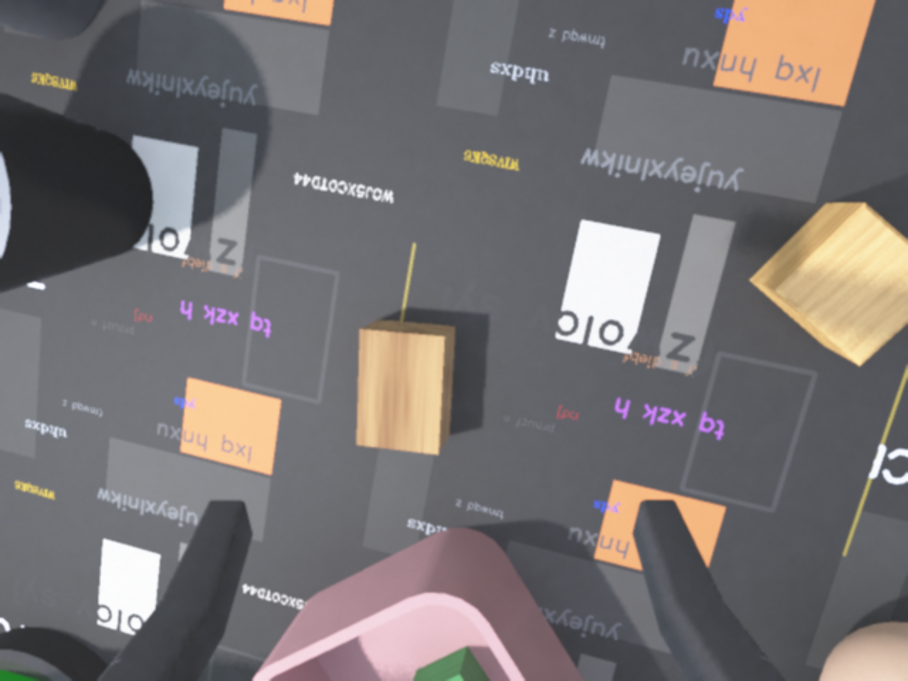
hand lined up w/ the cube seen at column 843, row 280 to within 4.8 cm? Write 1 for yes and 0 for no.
0
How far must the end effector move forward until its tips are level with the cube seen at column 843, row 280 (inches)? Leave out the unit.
3.7
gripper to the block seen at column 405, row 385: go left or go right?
left
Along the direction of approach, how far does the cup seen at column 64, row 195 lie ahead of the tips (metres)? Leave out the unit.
0.124
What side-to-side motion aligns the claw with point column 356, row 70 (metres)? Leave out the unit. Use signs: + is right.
-0.031
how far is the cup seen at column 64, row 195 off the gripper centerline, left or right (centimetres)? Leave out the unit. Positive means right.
-11.7
